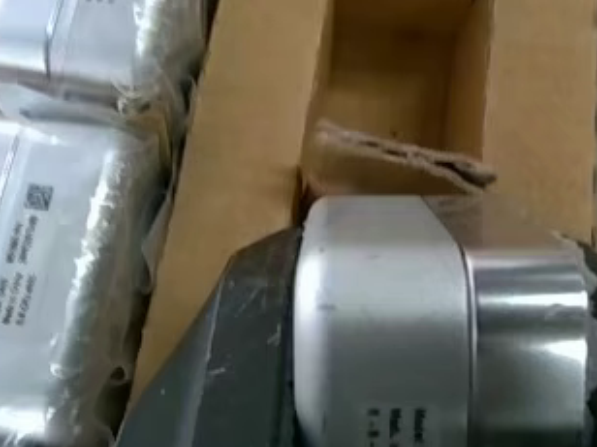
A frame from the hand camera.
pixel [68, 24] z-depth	4.0 inches.
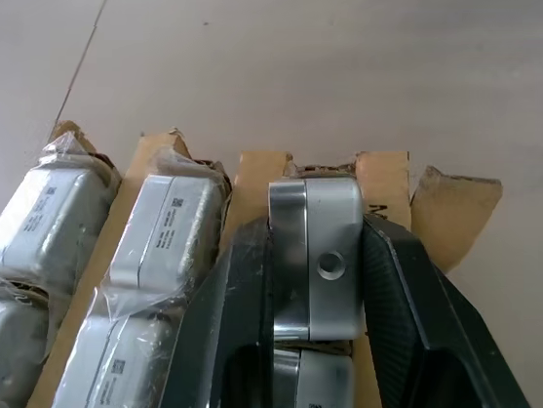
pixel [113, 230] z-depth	5.1 inches.
